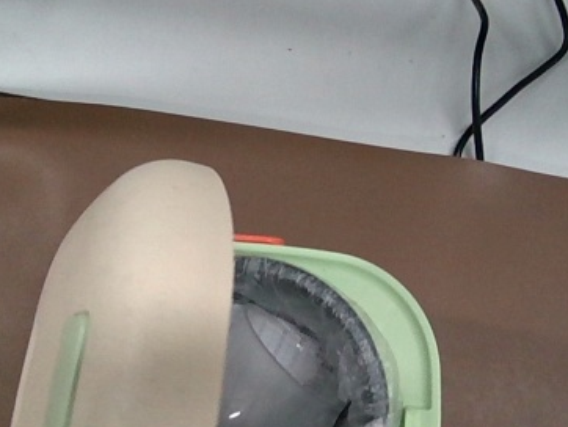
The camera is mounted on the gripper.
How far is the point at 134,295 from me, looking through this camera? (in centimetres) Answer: roughly 14.8 cm
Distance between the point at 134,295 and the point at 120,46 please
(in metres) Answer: roughly 0.461 m
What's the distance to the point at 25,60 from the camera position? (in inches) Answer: roughly 22.4 in
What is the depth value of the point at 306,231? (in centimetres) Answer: roughly 48.2 cm
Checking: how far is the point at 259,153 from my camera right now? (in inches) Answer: roughly 19.9 in
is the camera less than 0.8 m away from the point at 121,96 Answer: yes
